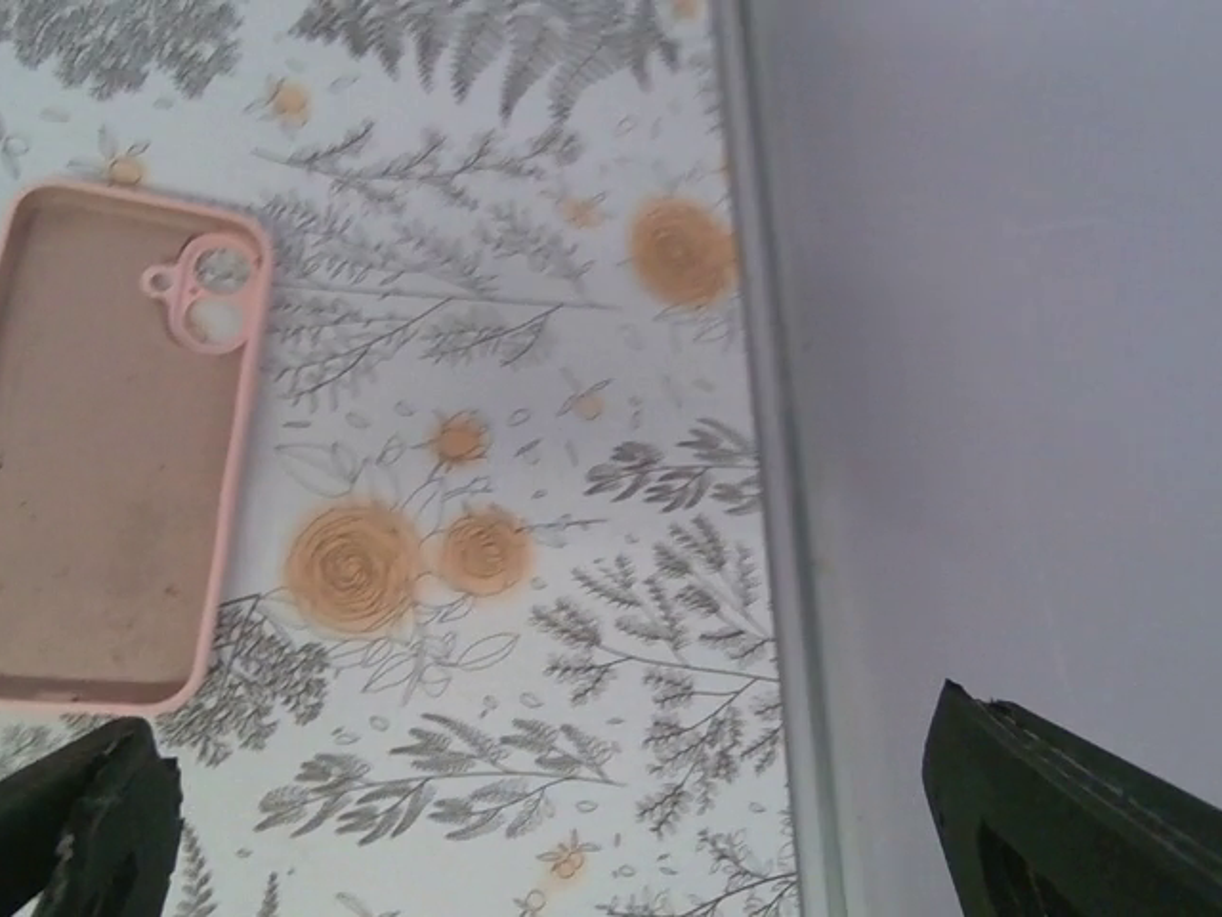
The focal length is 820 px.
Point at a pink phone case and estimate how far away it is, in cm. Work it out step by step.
Position in the image: (81, 449)
Opposite edges: (40, 706), (138, 192)
Size in pixels = √((138 - 40)² + (706 - 192)²) = 523 px
Real size ≈ 15.6 cm
Distance = focal length × real size / size in pixels = 820 × 15.6 / 523 = 24.5 cm
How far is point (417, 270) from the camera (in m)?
0.285
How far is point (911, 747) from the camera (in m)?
0.284
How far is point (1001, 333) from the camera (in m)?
0.268
